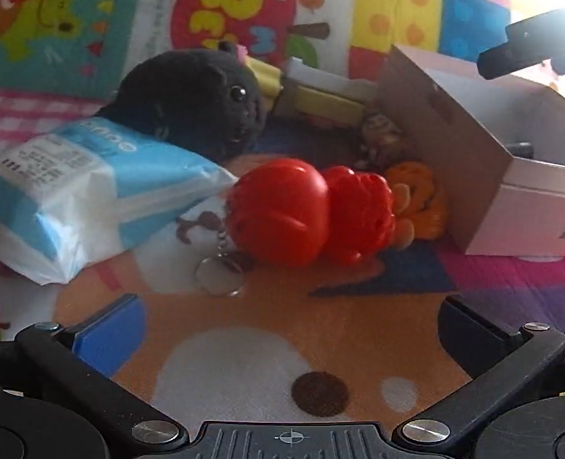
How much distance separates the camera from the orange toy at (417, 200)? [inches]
10.3 inches.
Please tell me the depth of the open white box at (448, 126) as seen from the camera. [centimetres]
28.1 centimetres.
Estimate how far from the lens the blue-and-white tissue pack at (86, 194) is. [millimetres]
174 millimetres.
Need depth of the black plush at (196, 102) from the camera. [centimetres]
22.9 centimetres.
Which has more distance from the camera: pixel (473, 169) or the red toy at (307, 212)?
Pixel (473, 169).
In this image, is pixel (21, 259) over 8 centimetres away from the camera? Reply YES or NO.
YES.
